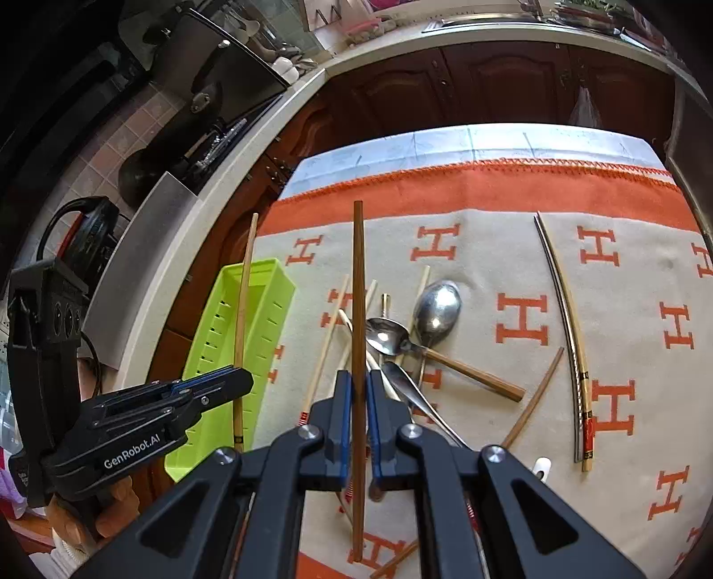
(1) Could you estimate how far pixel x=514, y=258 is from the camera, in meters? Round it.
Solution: 0.22 m or so.
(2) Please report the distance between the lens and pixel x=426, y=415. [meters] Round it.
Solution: The camera is 0.20 m from pixel x=426, y=415.
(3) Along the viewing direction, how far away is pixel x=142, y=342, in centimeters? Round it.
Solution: Maybe 32 cm.
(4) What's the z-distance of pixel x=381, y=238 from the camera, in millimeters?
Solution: Estimated at 300 mm.
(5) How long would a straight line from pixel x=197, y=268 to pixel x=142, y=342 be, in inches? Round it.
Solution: Roughly 6 in.
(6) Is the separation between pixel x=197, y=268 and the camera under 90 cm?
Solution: yep
